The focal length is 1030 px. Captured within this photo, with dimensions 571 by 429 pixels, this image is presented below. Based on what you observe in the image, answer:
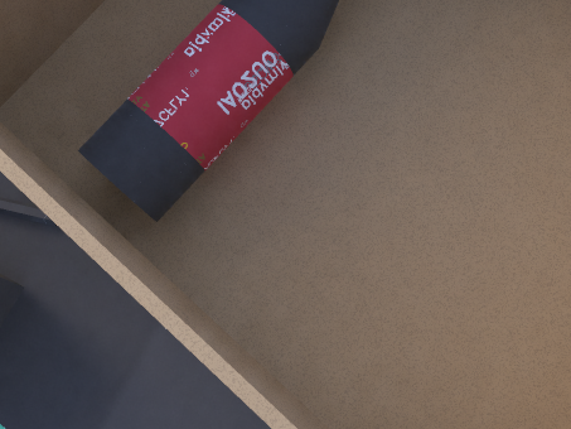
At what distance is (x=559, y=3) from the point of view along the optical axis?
0.610m

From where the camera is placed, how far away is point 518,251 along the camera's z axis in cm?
58.0

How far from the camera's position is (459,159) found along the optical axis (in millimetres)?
597

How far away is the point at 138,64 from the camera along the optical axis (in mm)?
643

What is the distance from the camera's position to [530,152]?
59.2 centimetres

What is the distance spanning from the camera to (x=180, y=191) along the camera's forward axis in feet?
1.923

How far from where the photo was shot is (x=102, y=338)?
1.996 feet

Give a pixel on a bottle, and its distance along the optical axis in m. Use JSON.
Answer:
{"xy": [235, 62], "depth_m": 0.570}
